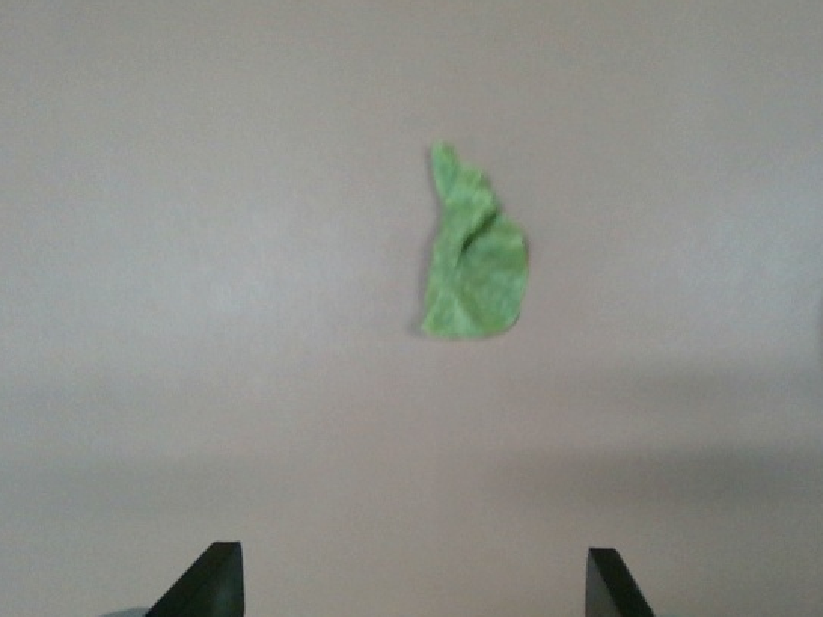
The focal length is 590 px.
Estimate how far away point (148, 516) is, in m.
0.48
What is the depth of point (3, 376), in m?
0.47
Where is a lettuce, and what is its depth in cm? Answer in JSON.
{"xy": [475, 267], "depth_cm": 45.1}
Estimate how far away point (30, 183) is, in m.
0.47
